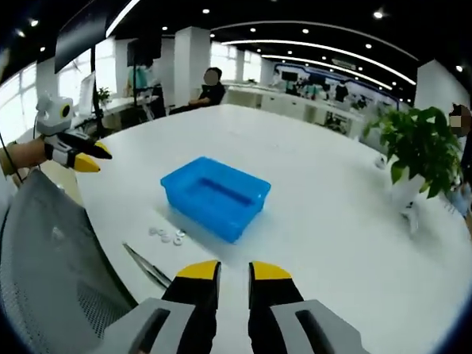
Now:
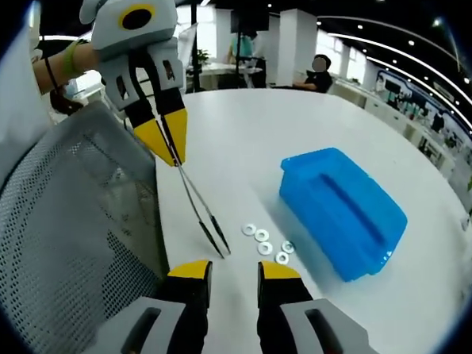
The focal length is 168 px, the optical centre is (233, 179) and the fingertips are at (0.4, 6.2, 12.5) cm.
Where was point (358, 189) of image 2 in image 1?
[227, 179]
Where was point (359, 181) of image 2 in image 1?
[226, 174]
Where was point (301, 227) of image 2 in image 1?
[188, 219]
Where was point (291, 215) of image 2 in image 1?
[180, 213]
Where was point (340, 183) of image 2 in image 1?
[215, 180]
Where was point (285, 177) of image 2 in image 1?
[167, 190]
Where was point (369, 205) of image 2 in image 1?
[239, 188]
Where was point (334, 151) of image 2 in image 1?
[203, 159]
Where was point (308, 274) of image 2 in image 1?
[205, 247]
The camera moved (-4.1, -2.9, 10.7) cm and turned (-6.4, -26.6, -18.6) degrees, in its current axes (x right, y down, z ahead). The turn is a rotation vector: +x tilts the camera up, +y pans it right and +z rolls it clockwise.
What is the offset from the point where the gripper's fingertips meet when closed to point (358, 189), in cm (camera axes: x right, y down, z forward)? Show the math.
Same point in image 1: (227, 179)
Lens distortion: too large to triangulate
Estimated depth: about 20.0 cm
Right of the camera: about 18.7 cm
Down from the camera: about 1.4 cm
From the fingertips = (right, down, depth) - fingertips = (18.7, 1.4, 20.0) - (0.4, 6.2, 12.5) = (18.3, -4.8, 7.5) cm
If I closed now, would that point be between the fingertips? no
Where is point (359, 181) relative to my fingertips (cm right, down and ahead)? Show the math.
Same point in image 1: (226, 174)
Lens distortion: too large to triangulate
Estimated depth: about 19.6 cm
Right of the camera: about 18.7 cm
Down from the camera: about 0.2 cm
From the fingertips = (right, down, depth) - fingertips = (18.7, 0.2, 19.6) - (0.4, 6.2, 12.5) = (18.3, -6.0, 7.1) cm
If I closed now, would that point be between the fingertips? no
